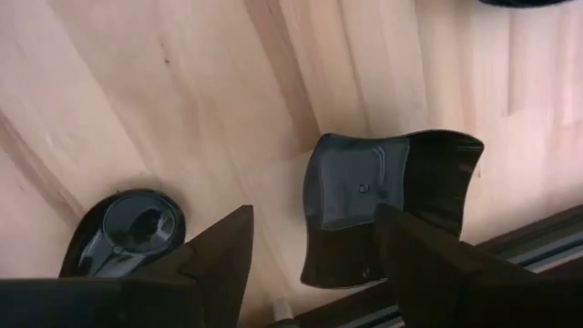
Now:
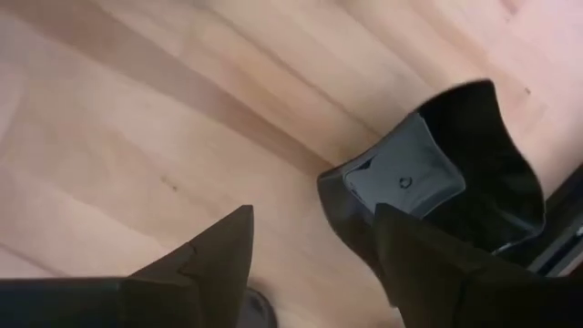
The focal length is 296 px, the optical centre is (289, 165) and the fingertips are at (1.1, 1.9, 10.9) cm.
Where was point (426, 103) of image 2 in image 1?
[424, 132]
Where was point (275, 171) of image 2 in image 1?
[271, 109]
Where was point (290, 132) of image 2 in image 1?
[308, 85]
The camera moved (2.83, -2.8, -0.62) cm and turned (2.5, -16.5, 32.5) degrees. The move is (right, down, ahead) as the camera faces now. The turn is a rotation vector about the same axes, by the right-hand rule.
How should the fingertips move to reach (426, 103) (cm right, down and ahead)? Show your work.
Same point in image 1: (424, 132)
Lens distortion: small
With the camera's turn undone = (424, 132) rotated by (-2.5, 16.5, -32.5) degrees = (493, 35)
Shift in y = 35 - 103 = -68 px
Pixels from centre = 35 - 165 = -130 px
Depth = (focal length · move down - pixels from centre · move ahead) / shift = (296 · (-2.8) - (-130) · (-0.62)) / (-68) = (-828.8 - 80.6) / (-68) = -909.4 / (-68) = 13.4 cm
Right of the camera = (x - centre x) · depth / focal length = (426 - 289) · 13.4 / 296 = 6.2 cm
Down from the camera = (y - centre y) · depth / focal length = (103 - 165) · 13.4 / 296 = -2.8 cm
Offset = (right, down, depth) - fingertips = (6.2, -2.8, 13.4) - (1.1, 1.9, 10.9) = (5.1, -4.7, 2.5) cm
Between the fingers? no
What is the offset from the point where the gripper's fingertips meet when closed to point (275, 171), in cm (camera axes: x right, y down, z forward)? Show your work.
Same point in image 1: (271, 109)
Lens distortion: small
With the camera's turn undone = (271, 109) rotated by (-2.5, 16.5, -32.5) degrees = (328, 116)
Shift in y = 116 - 171 = -55 px
Pixels from centre = 116 - 165 = -49 px
Depth = (focal length · move down - pixels from centre · move ahead) / shift = (296 · (-2.8) - (-49) · (-0.62)) / (-55) = (-828.8 - 30.38) / (-55) = -859.18 / (-55) = 15.6 cm
Right of the camera = (x - centre x) · depth / focal length = (275 - 289) · 15.6 / 296 = -0.7 cm
Down from the camera = (y - centre y) · depth / focal length = (171 - 165) · 15.6 / 296 = 0.3 cm
Offset = (right, down, depth) - fingertips = (-0.7, 0.3, 15.6) - (1.1, 1.9, 10.9) = (-1.8, -1.6, 4.7) cm
Between the fingers? no
